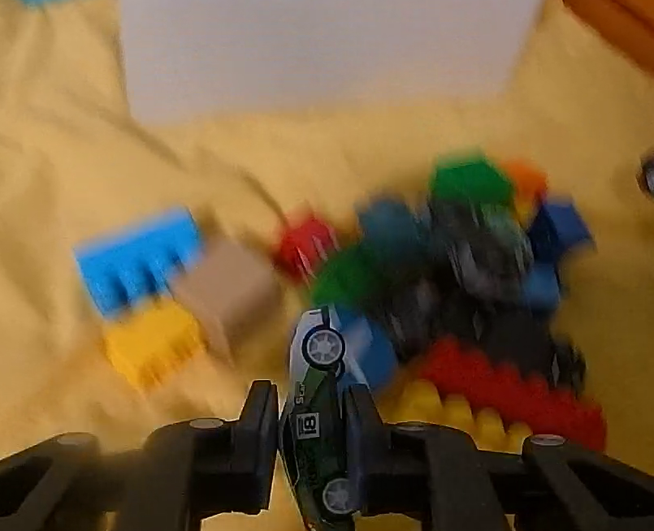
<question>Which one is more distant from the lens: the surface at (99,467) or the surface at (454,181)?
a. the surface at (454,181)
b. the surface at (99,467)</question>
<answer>a</answer>
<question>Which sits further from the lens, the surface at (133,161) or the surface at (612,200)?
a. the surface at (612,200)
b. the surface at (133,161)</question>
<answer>a</answer>
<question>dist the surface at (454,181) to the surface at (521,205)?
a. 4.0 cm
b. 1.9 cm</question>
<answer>a</answer>
